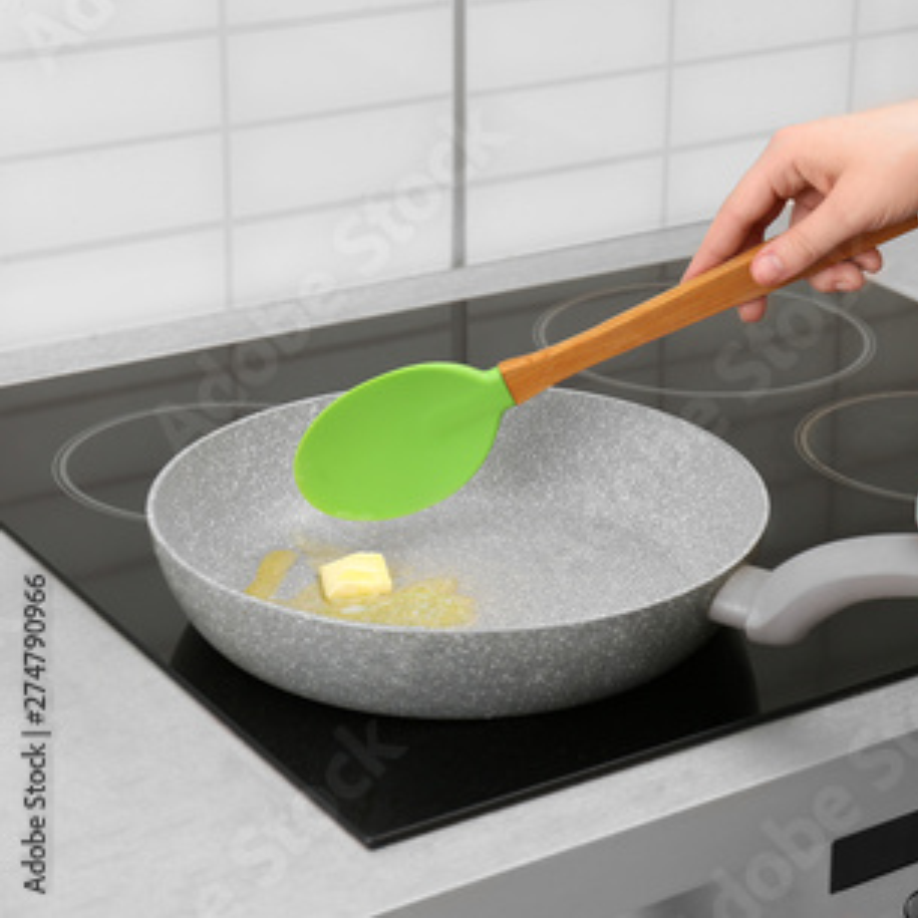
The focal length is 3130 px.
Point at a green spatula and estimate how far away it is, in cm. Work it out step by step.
Location: (468, 401)
Edge pixels: (299, 486), (913, 221)
Apparent span = sqrt((913 - 299)^2 + (486 - 221)^2) = 669 px
True span: about 30.2 cm
Depth = focal length * true span / apparent span = 3130 * 30.2 / 669 = 141.3 cm
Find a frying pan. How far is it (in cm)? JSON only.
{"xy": [528, 558], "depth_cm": 145.0}
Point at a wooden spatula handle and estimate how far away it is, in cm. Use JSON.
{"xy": [666, 314], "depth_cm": 137.7}
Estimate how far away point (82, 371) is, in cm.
161.6
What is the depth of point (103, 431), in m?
1.544
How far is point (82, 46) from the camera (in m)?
1.607
